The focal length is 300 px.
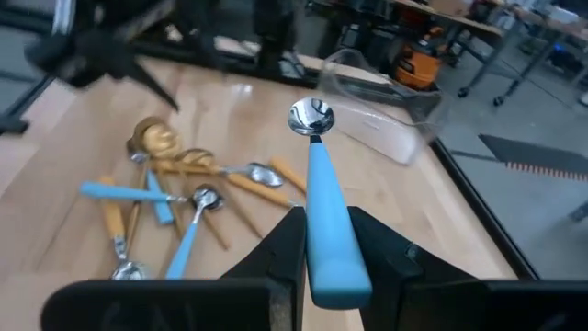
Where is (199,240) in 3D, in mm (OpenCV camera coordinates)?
(-112, 86, 343)

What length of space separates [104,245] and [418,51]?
3.286 meters

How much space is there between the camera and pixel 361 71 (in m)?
0.817

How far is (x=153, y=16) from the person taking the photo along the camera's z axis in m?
0.251

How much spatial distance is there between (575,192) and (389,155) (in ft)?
10.116

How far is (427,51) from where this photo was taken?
298.9 cm

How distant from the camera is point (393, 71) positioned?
314.2cm

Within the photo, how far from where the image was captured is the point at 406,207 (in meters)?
0.488

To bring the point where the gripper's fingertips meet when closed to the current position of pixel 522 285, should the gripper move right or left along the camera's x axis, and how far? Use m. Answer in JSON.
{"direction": "right", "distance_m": 0.016}

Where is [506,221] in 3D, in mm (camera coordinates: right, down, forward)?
(1475, 384, 2064)

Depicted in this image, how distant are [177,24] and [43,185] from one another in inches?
9.69

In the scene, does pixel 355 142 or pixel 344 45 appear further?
pixel 344 45

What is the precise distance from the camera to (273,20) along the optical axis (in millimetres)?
511

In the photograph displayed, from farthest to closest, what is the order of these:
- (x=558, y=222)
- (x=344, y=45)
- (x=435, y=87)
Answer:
1. (x=435, y=87)
2. (x=344, y=45)
3. (x=558, y=222)

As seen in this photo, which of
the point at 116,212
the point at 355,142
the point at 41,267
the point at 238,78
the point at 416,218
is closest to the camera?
the point at 41,267

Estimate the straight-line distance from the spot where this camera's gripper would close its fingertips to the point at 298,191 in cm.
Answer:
33.8

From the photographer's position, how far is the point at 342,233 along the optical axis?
8.8cm

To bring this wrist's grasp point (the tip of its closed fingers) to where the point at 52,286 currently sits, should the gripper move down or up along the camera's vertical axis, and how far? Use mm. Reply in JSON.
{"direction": "down", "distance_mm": 91}

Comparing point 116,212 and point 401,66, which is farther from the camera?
point 401,66

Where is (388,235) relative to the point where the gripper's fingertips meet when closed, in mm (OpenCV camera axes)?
(14, 0, -30)

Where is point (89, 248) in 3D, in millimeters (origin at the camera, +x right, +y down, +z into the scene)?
(-213, 85, 302)

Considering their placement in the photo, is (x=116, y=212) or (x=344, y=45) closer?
(x=116, y=212)

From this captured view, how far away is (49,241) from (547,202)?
3.097 m

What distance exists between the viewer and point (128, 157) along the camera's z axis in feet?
1.319

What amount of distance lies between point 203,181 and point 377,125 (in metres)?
0.366

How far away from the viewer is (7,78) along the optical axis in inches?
17.50

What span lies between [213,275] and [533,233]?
97.46 inches
